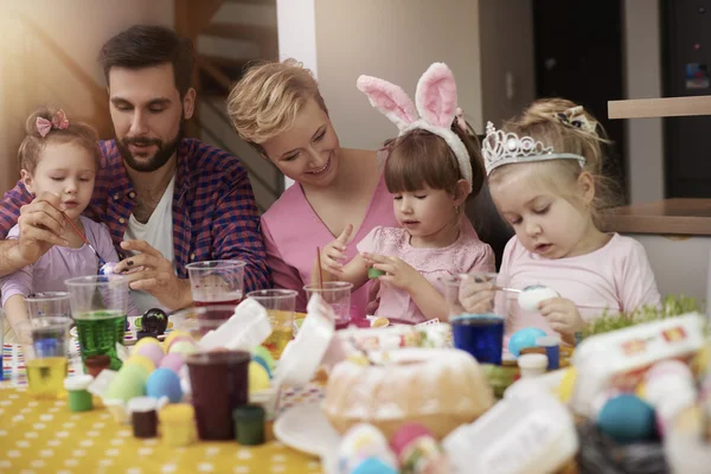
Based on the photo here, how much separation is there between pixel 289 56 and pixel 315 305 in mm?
2073

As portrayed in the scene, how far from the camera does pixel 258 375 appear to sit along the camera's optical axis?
117cm

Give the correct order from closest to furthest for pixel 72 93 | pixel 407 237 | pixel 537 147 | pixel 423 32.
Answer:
1. pixel 537 147
2. pixel 407 237
3. pixel 72 93
4. pixel 423 32

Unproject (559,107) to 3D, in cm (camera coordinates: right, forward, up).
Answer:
(48, 197, 30)

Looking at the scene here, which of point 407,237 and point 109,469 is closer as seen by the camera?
point 109,469

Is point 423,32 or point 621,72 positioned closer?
point 423,32

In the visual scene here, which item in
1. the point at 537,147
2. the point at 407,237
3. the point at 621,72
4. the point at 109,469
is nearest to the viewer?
the point at 109,469

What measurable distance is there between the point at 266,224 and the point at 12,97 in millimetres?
1096

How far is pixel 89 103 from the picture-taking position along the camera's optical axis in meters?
3.04

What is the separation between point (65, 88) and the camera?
119 inches

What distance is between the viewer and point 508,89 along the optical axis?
4855mm

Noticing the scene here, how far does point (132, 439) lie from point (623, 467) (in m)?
0.64

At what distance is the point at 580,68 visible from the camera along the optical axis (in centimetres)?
571

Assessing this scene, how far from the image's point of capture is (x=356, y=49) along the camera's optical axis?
128 inches

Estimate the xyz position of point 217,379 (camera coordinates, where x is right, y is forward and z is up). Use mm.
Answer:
(-173, 1054, -179)

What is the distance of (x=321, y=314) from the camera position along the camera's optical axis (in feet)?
4.05

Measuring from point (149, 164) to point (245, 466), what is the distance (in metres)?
1.85

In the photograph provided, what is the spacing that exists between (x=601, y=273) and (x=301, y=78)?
1.07m

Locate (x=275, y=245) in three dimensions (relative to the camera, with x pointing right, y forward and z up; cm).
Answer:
(-25, 261, -3)

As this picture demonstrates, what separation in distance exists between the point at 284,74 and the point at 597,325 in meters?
1.38

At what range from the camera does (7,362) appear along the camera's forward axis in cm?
165

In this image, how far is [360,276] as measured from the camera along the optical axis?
2312 mm
